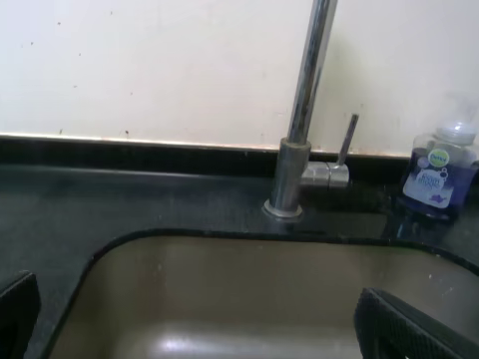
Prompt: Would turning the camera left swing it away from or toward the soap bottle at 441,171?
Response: away from

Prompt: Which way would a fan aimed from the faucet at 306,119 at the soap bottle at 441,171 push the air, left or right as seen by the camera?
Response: right

